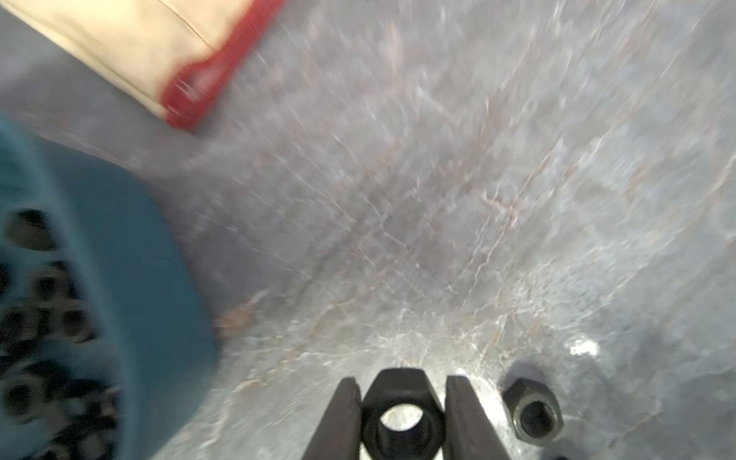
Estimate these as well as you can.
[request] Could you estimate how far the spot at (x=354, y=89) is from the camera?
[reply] The distance between the lens and the spot at (x=354, y=89) is 0.172 meters.
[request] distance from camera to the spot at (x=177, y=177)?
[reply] The camera's distance to the spot at (x=177, y=177) comes out to 0.184 meters.
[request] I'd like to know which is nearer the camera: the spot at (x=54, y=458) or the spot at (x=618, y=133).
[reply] Of the spot at (x=54, y=458) and the spot at (x=618, y=133), the camera is closer to the spot at (x=618, y=133).
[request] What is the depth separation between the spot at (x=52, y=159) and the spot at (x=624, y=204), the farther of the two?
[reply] The additional distance from the camera to the spot at (x=624, y=204), beyond the spot at (x=52, y=159), is 0.030 meters.
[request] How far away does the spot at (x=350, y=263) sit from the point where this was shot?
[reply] From the viewpoint of this photo, the spot at (x=350, y=263) is 0.171 meters away.
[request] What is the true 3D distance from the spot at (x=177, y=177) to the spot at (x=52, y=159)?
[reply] As the crow flies, the spot at (x=177, y=177) to the spot at (x=52, y=159) is 0.062 meters.
